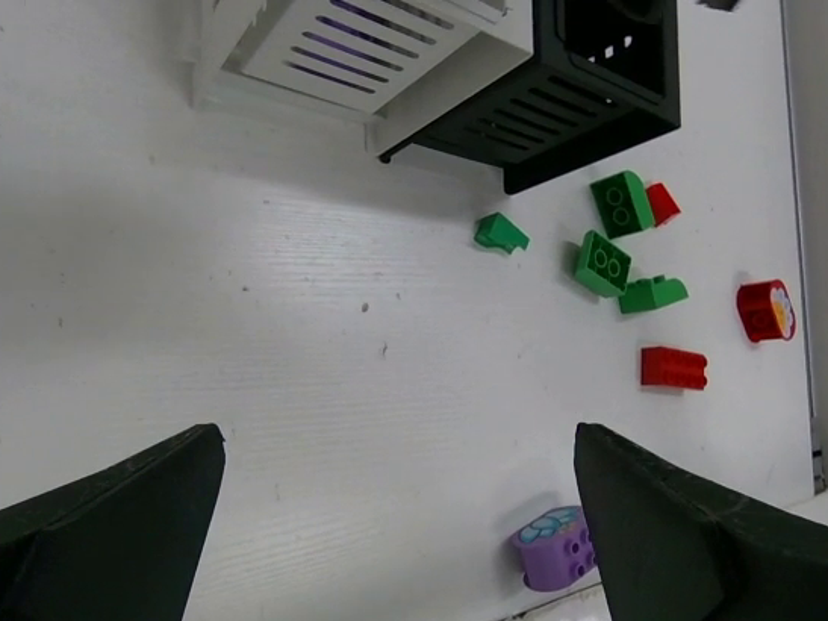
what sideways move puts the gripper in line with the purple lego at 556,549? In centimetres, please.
right 9.4 centimetres
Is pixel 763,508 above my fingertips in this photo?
no
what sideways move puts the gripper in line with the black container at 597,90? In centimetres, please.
right 8.9 centimetres
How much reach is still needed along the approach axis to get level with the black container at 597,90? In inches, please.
7.5 inches
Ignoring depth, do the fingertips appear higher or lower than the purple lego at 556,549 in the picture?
higher
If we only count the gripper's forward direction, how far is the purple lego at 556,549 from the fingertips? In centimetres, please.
6.6 centimetres
